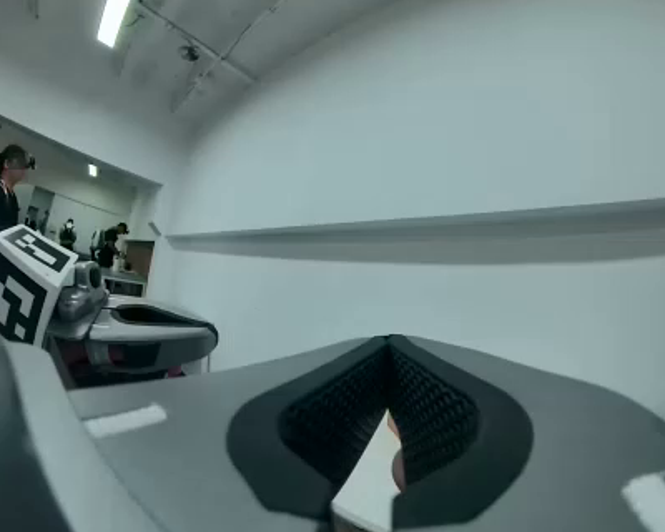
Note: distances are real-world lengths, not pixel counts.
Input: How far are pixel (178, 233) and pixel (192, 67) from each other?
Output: 1.76 m
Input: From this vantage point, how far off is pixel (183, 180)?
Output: 3.03 m
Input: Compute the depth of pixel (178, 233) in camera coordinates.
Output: 2.70 m
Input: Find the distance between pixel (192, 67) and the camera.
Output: 2.05 m
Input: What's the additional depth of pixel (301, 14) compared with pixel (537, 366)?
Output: 0.62 m
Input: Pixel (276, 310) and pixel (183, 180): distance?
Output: 2.56 m
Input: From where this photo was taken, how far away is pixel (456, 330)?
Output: 0.81 m
